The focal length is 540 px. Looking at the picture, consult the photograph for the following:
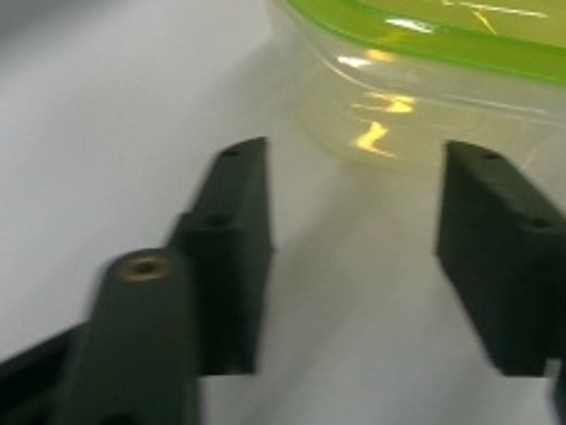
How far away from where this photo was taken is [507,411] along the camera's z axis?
0.382ft

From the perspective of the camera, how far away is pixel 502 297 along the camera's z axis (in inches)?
3.13

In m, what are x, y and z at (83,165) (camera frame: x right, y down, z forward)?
(-0.050, -0.012, 0.139)

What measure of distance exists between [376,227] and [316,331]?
3.0cm

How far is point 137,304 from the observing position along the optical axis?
70 millimetres

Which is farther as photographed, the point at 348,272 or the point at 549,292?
the point at 348,272

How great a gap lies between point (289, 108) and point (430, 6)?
0.06 metres

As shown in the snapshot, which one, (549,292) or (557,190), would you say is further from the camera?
(557,190)

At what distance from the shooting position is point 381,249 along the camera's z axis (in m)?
0.13

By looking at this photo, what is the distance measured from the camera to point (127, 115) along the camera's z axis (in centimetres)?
14.6

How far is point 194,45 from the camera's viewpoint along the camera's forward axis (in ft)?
0.52

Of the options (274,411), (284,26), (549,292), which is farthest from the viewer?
(284,26)

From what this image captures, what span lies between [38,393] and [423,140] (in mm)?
112

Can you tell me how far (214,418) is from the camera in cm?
11.4

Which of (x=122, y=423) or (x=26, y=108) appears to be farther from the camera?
(x=26, y=108)

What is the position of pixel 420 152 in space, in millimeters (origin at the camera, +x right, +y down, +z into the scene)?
(38, -16, 145)

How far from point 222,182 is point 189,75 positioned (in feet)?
0.23

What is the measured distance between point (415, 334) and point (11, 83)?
124 millimetres

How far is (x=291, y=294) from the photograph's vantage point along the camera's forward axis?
126mm

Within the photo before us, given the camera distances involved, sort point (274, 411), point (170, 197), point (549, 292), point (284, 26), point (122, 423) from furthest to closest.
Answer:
point (284, 26) > point (170, 197) > point (274, 411) > point (549, 292) > point (122, 423)

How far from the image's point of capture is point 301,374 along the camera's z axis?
0.389ft

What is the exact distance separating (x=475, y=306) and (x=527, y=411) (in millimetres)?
44

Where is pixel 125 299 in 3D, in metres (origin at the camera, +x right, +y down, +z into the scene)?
(-0.020, 0.011, 0.071)
